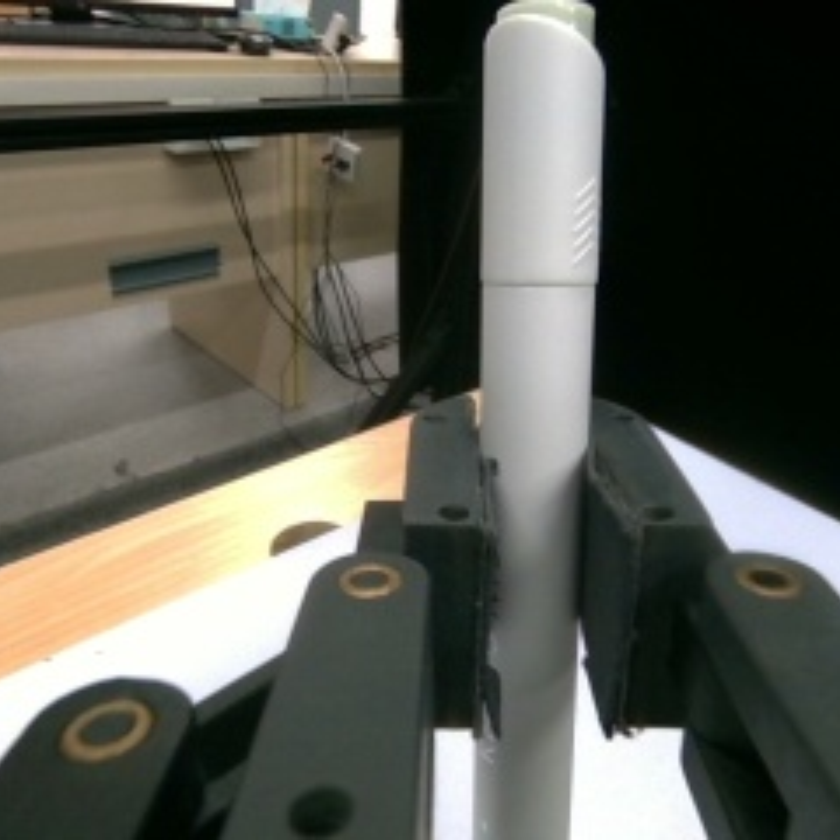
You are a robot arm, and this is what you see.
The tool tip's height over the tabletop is 7.7in.
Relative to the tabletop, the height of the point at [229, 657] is 0.0in.
